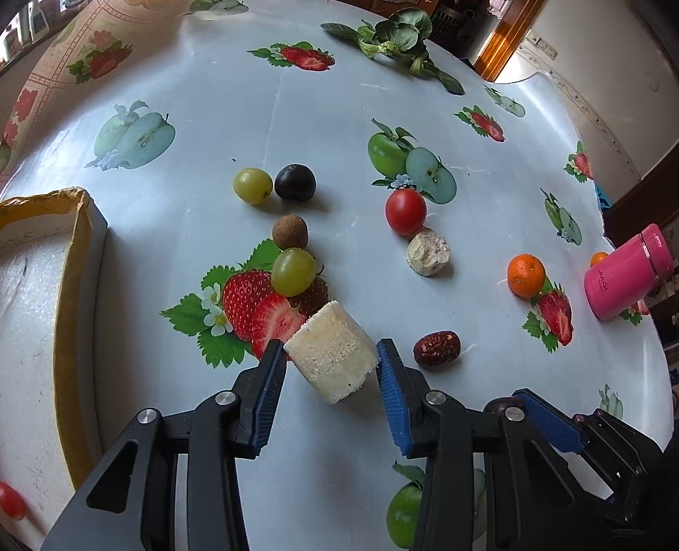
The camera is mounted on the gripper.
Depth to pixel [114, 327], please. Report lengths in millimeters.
116 mm

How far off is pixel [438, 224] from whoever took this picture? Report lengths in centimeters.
20.9 cm

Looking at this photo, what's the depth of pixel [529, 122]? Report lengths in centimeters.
36.1 cm

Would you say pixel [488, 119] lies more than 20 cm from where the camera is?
Yes

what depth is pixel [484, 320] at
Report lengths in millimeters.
180 mm

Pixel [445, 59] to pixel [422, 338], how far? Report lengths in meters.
0.475 m

